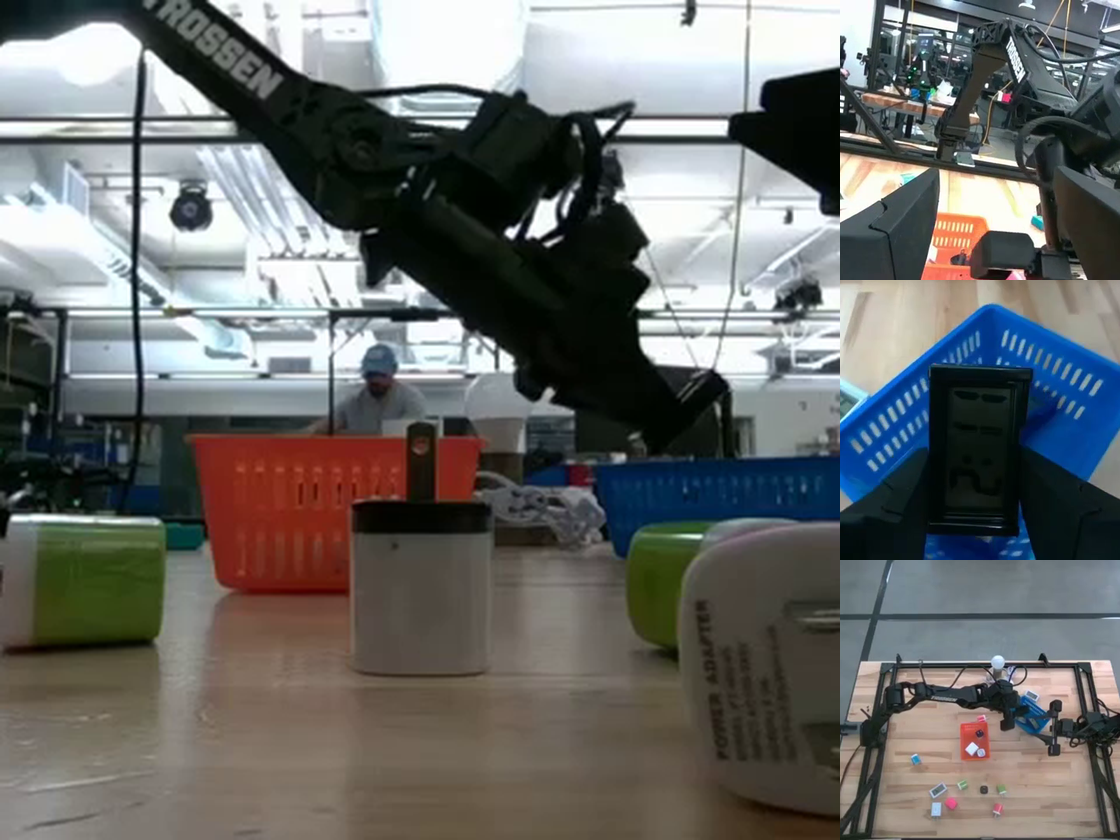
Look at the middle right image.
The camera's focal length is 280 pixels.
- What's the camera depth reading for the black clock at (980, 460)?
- 9.0 cm
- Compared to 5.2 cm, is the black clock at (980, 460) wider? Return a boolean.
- false
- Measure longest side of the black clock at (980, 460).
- 5.6 cm
